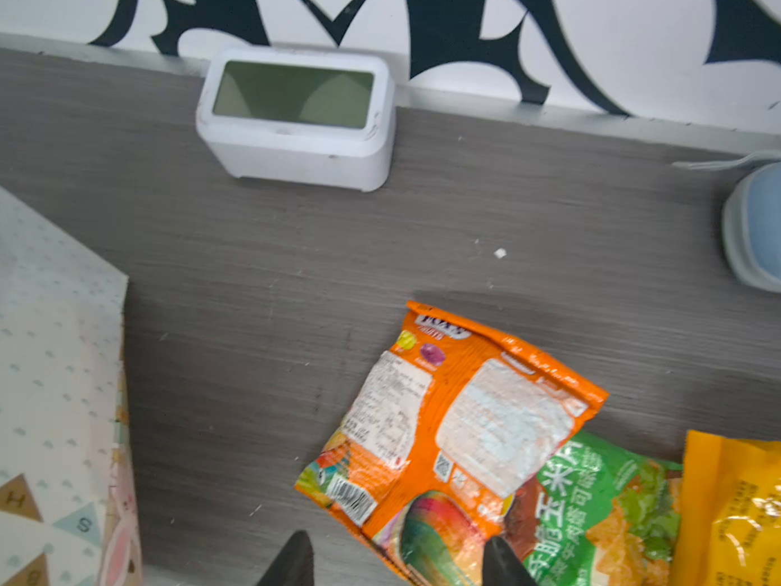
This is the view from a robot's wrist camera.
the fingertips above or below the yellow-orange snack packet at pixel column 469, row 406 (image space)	below
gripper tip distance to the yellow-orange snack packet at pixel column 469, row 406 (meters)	0.127
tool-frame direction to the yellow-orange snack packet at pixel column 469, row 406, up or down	down
